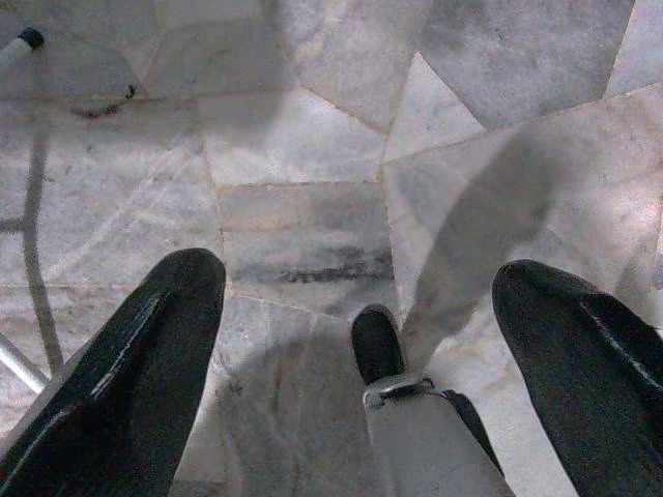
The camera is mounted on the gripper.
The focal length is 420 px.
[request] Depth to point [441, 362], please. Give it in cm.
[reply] The depth is 64.8 centimeters.
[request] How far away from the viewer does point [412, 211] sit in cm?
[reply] The camera is 66.4 centimeters from point [412, 211].
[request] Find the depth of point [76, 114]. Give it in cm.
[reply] Around 67.5 centimeters.
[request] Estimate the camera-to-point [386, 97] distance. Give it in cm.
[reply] Its depth is about 67.3 centimeters.
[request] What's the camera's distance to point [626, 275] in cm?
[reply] It's 65.9 centimeters away.
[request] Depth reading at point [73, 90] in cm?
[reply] About 67.8 centimeters from the camera.
